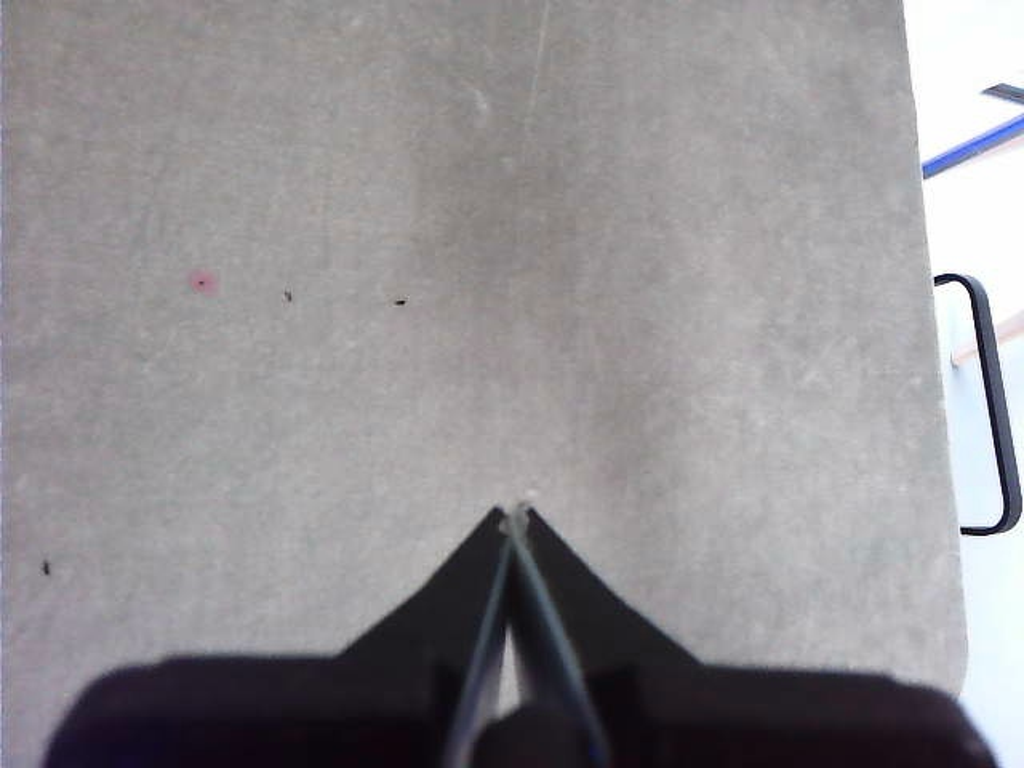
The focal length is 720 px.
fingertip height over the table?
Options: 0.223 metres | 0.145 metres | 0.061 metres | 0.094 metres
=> 0.223 metres
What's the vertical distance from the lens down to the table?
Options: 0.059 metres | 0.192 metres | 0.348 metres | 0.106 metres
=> 0.348 metres
